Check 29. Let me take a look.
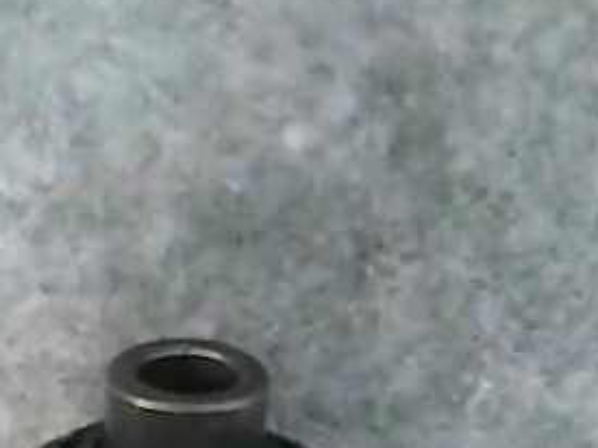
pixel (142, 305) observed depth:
5.0 inches.
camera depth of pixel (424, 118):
4.9 inches.
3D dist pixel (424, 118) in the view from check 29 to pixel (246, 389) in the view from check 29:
1.6 inches.
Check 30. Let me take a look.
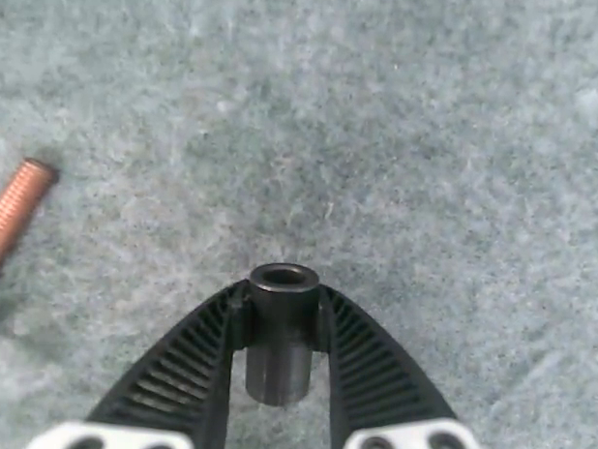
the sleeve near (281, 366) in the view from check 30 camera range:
4.6 inches.
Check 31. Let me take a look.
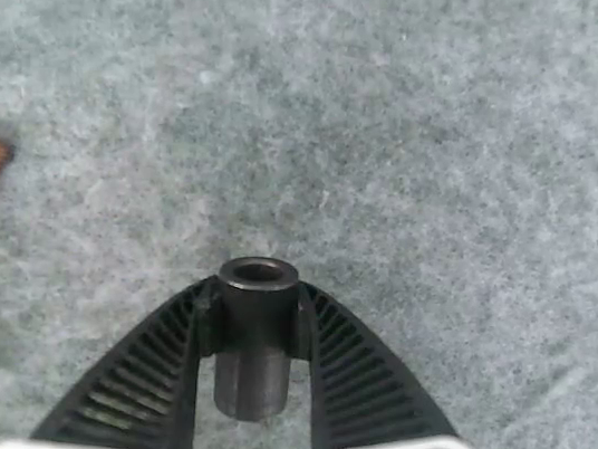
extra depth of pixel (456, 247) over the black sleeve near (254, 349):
0.9 inches.
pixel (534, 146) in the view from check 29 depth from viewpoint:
5.0 inches.
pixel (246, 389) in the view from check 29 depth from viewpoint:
4.3 inches.
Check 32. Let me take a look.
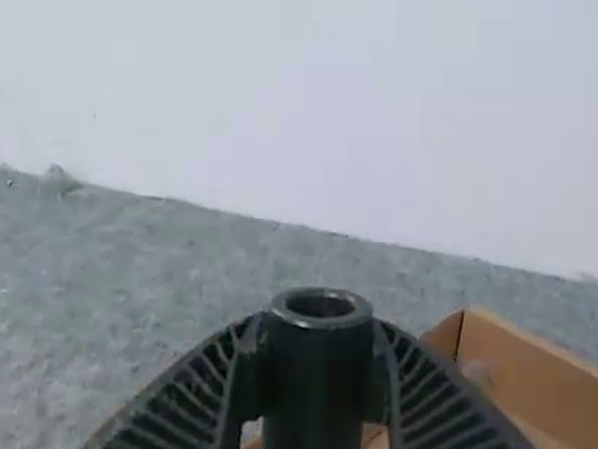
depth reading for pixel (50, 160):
24.0 inches.
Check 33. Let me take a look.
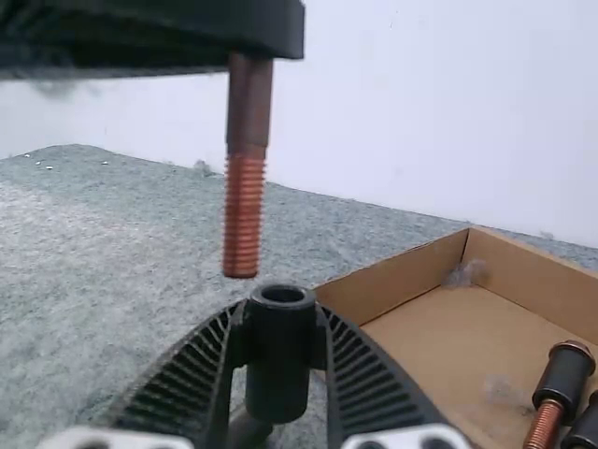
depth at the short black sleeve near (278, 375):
4.8 inches.
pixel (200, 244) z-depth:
15.1 inches.
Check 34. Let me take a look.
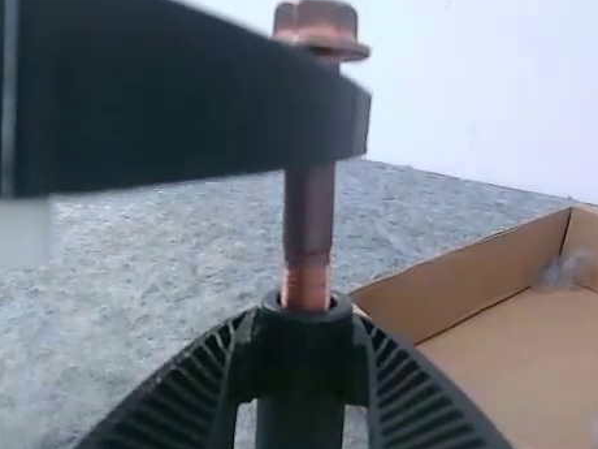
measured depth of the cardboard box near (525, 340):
11.2 inches.
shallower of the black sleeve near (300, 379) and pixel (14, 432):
The black sleeve near (300, 379).
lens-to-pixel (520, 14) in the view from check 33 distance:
14.5 inches.
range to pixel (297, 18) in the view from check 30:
5.2 inches.
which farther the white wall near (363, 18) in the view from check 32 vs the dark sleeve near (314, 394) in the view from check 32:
The white wall.
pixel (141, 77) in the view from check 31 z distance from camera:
5.1 inches.
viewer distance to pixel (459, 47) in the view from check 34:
17.4 inches.
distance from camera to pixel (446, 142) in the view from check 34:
18.7 inches.
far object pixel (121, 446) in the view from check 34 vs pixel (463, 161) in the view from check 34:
Pixel (463, 161) in the view from check 34.
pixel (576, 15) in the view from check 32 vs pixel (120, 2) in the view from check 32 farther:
Pixel (120, 2) in the view from check 32.
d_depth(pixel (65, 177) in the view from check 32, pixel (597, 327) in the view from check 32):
7.9 inches.
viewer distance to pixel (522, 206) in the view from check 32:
17.5 inches.
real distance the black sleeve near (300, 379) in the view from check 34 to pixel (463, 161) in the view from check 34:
15.2 inches.
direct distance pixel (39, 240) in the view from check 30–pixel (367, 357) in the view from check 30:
4.1 inches.
